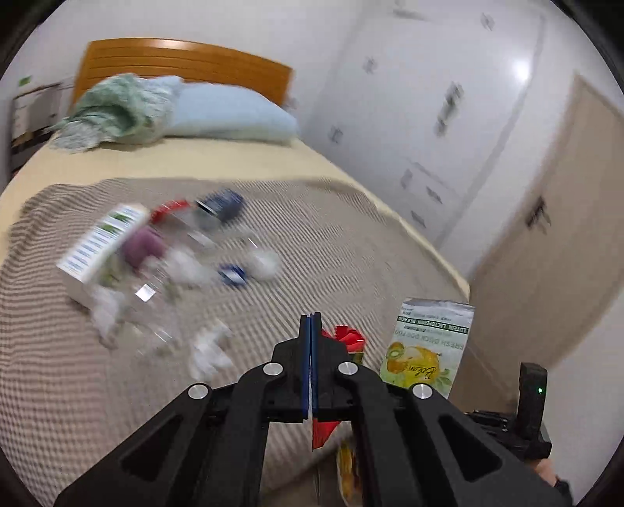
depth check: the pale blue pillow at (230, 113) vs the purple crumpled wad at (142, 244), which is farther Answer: the pale blue pillow
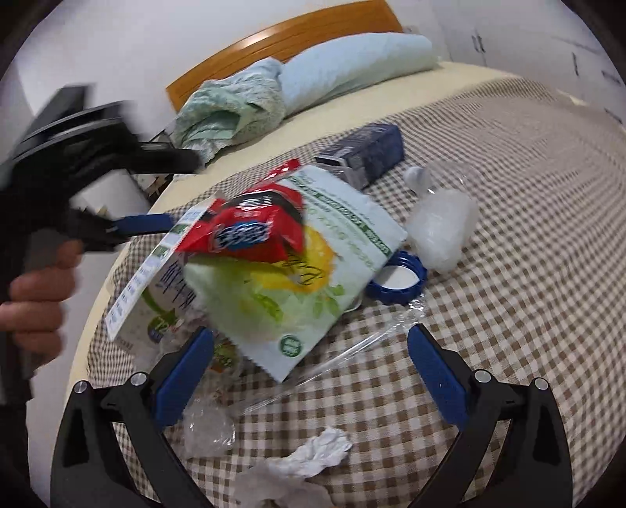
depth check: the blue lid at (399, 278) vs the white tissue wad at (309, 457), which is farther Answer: the blue lid
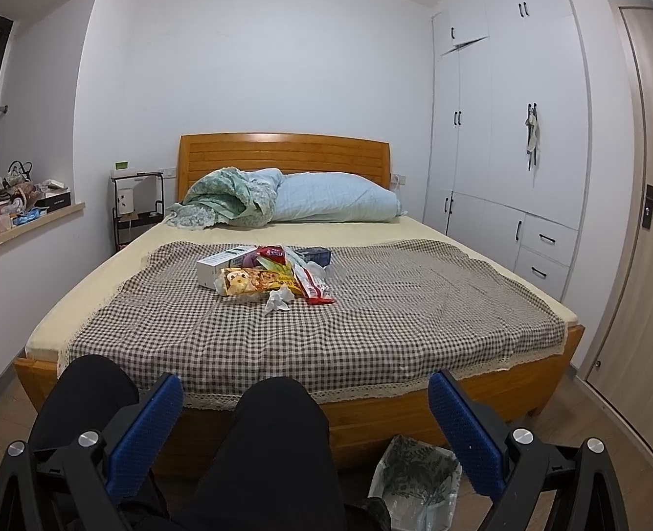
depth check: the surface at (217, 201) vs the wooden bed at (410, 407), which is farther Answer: the surface at (217, 201)
